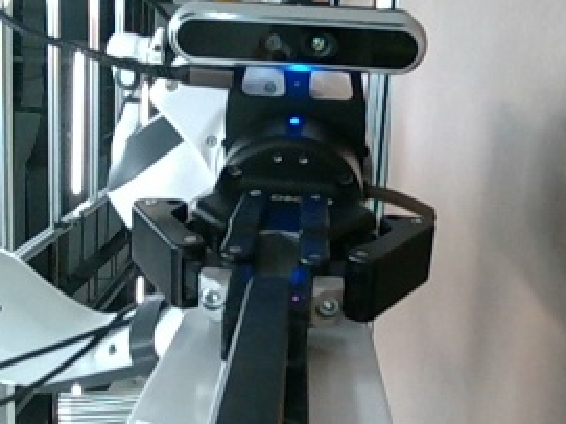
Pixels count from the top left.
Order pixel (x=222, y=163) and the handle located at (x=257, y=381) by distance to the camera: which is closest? Should be the handle located at (x=257, y=381).
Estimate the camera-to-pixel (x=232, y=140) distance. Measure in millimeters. About 359 mm.
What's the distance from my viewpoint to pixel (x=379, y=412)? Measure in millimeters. Its depth is about 227 mm.
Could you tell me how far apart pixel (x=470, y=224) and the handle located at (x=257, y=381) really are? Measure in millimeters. It comes to 543 mm.
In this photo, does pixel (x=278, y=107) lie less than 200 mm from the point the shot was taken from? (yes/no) No.
